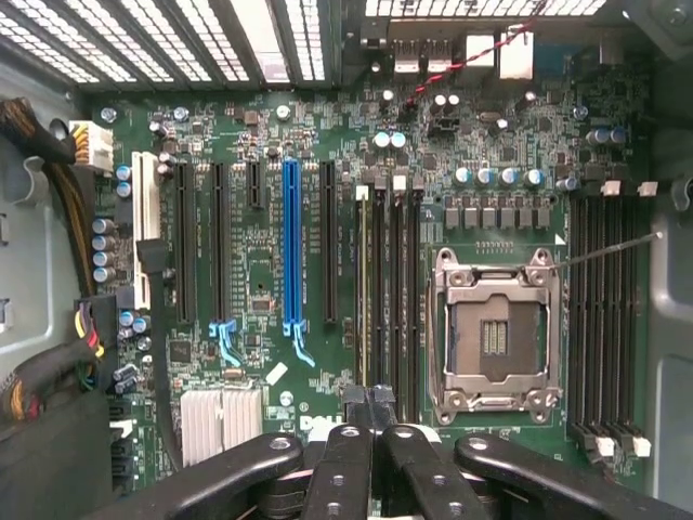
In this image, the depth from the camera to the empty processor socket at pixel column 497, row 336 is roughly 24.5 cm.
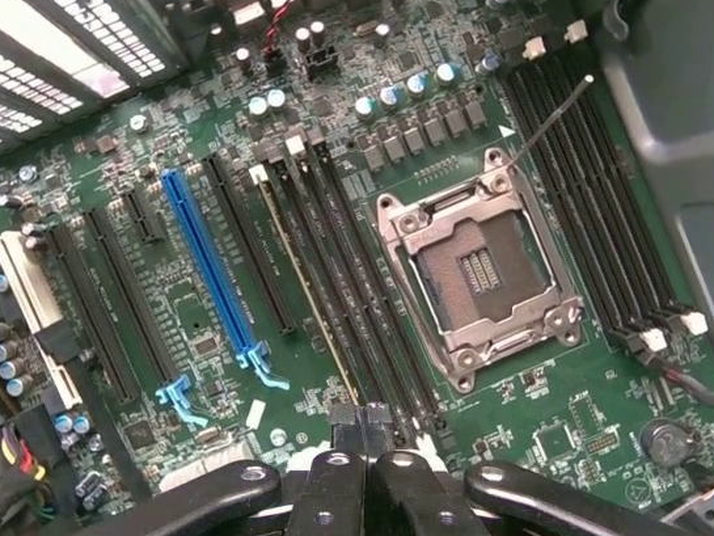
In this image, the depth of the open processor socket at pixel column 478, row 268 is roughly 24.9 cm.
